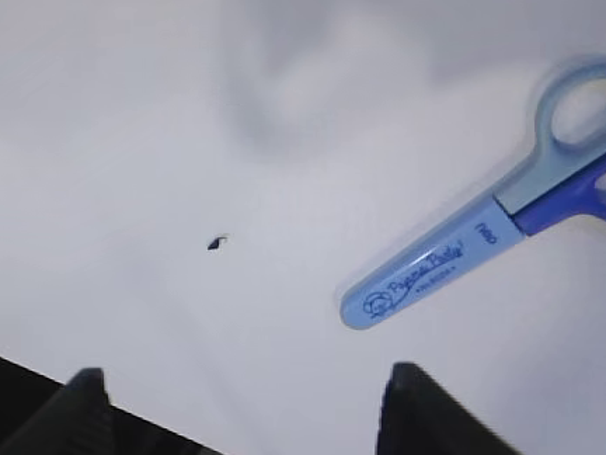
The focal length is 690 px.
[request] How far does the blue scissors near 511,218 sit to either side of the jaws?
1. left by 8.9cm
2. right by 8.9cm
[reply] 2.
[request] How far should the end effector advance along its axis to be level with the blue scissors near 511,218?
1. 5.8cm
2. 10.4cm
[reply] 2.
